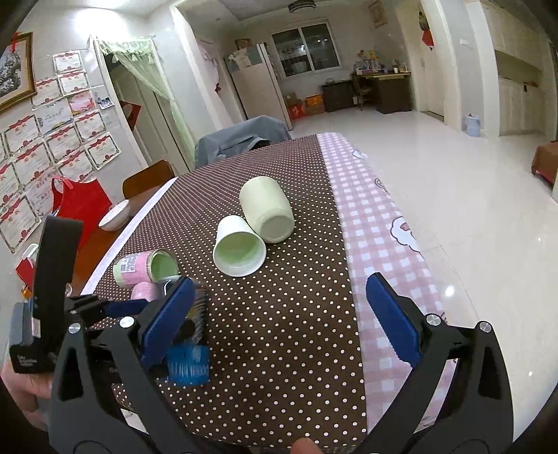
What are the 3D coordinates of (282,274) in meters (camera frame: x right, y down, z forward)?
(0.004, 0.079, 0.284)

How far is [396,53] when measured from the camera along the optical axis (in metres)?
2.72

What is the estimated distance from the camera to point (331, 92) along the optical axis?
3.94 meters

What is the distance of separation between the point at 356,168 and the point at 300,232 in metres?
0.22

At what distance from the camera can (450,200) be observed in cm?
123.3

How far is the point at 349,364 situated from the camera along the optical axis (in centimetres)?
16.0

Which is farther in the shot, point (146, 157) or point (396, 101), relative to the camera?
point (396, 101)

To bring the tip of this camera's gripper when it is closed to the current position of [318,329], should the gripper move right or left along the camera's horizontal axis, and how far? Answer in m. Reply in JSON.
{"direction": "right", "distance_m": 0.040}

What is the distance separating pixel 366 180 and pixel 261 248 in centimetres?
25.3

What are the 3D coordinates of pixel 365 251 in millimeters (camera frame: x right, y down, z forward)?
(114, 48, 270)

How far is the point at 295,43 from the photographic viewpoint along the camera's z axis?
3.64 m

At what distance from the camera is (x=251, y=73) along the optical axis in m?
3.12

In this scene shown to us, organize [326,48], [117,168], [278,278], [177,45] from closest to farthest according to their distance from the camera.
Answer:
1. [278,278]
2. [117,168]
3. [177,45]
4. [326,48]

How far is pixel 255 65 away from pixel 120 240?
362.5 centimetres

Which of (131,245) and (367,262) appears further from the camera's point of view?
(131,245)

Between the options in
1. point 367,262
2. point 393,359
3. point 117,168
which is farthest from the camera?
point 117,168

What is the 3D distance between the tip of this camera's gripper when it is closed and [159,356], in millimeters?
85

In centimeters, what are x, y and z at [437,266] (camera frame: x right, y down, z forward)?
(85.9, 27.6, 91.7)

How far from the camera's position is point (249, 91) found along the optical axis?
3.32 m

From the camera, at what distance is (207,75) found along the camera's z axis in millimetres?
2102

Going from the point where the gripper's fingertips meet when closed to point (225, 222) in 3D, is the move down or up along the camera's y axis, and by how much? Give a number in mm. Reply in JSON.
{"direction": "up", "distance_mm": 26}

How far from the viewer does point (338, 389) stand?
143mm

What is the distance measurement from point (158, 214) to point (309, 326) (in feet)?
1.88

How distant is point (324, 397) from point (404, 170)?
197.9 cm

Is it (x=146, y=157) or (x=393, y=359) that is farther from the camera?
(x=146, y=157)

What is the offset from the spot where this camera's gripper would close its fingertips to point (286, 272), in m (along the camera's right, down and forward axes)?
(0.008, 0.040, 0.157)

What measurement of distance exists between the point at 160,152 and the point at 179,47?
128.1 cm
